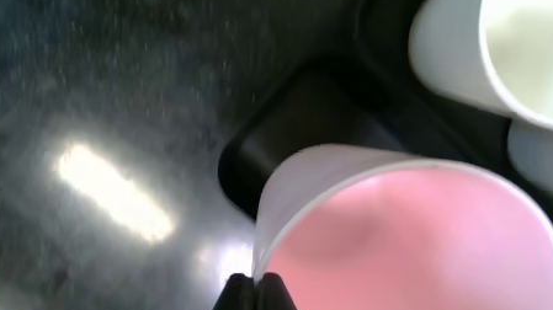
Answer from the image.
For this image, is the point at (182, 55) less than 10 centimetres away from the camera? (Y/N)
N.

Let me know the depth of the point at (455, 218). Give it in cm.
14.0

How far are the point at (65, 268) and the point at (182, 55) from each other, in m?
0.139

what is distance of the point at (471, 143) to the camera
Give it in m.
0.232

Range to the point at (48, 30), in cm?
19.9

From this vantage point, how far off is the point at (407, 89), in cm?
22.5

